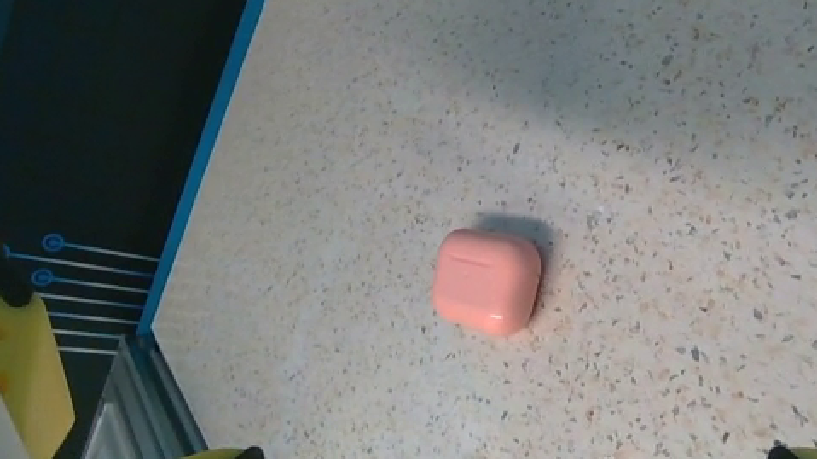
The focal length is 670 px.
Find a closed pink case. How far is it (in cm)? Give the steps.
Position in the image: (488, 282)
Edge pixels: (477, 330), (496, 233)
Size in the image = √((496 − 477)² + (330 − 233)²) = 99 px
Actual size ≈ 4.3 cm
Distance from the camera = focal length × actual size ÷ size in the image = 670 × 4.3 ÷ 99 = 29.1 cm
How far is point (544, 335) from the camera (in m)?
0.288
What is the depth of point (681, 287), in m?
0.246
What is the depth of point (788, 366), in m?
0.213
